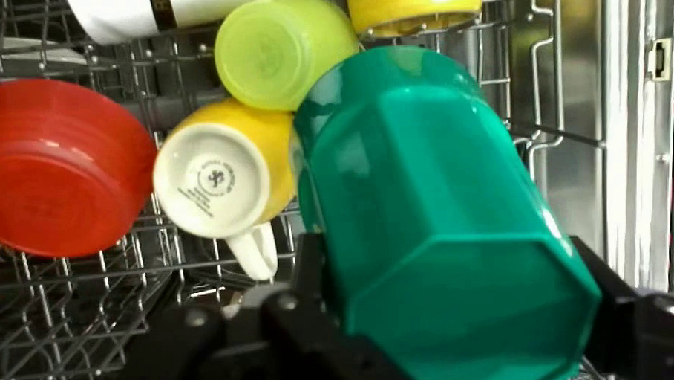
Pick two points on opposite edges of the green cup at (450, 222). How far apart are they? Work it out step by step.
True size ≈ 6.2 cm
Edges: (332, 292), (529, 177)
Apparent size = √((529 - 332)² + (292 - 177)²) = 228 px
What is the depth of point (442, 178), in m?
0.141
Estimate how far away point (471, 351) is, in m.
0.136
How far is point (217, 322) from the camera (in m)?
0.111
